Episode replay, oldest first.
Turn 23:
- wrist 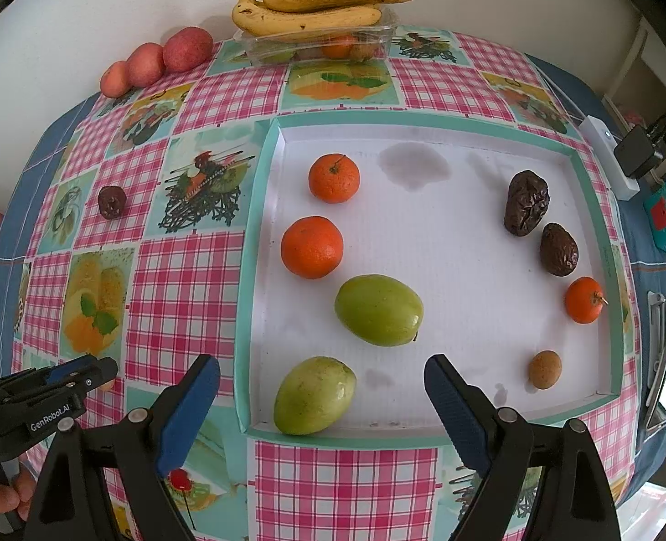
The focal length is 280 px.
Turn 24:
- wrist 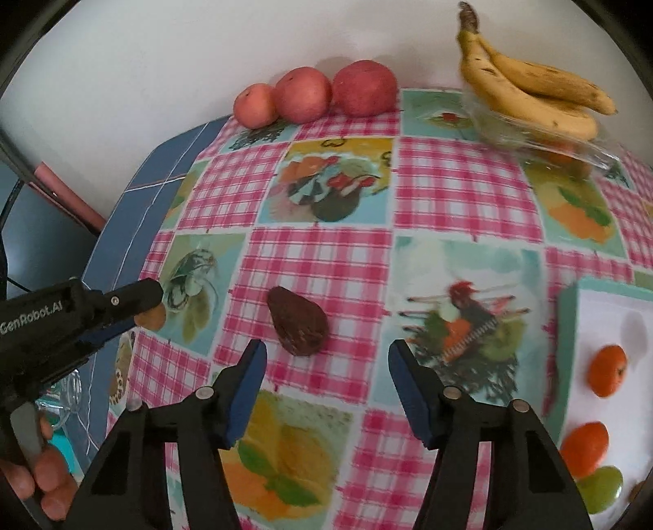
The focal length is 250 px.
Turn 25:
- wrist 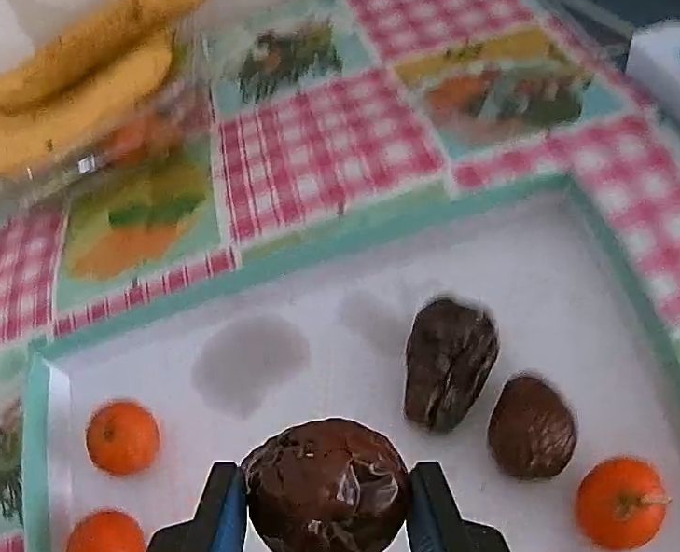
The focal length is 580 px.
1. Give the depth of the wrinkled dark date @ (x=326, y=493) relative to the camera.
9.9 centimetres
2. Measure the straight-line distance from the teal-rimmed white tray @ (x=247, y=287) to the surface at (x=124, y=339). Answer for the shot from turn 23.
13.4 centimetres
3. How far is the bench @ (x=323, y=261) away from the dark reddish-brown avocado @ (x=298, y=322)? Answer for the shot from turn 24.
5.9 centimetres
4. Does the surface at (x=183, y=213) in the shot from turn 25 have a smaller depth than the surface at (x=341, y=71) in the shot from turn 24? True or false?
false
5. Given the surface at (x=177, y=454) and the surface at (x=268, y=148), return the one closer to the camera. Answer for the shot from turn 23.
the surface at (x=177, y=454)
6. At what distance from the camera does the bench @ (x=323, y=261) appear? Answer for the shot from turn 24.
18.5 centimetres
